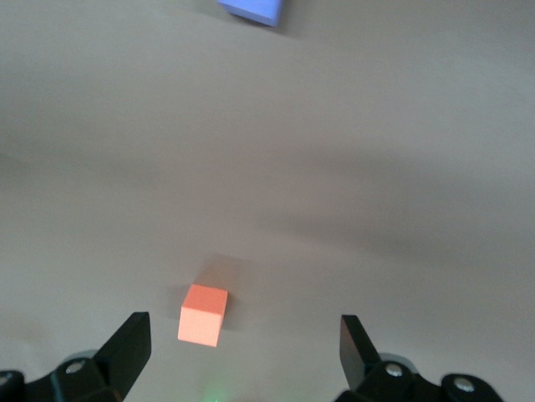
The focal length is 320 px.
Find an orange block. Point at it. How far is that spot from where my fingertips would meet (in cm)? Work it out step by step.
Where the fingertips would meet: pixel (248, 320), depth ≈ 16.4 cm
Orange block: pixel (203, 313), depth ≈ 47.5 cm
Forward = object depth - fingertip depth = 47.5 - 16.4 = 31.1 cm
Right of the fingertips ≈ -8.6 cm
Down from the fingertips ≈ 10.4 cm
Total distance = √(forward² + right² + down²) = √(31.1² + (-8.6)² + 10.4²) = 33.9 cm
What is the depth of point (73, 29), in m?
0.392
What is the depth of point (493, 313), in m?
0.523
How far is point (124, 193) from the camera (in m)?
0.471
